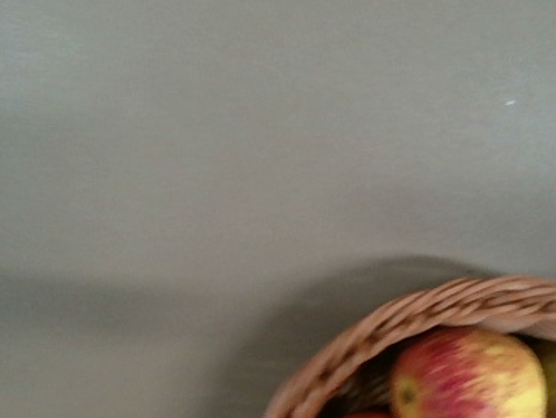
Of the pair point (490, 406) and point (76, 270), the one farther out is point (76, 270).
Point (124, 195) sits 31.9 cm from the camera.
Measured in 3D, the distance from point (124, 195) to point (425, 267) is 16.6 cm.
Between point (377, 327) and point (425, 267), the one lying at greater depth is point (425, 267).
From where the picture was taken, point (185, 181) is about 31.9 cm away.
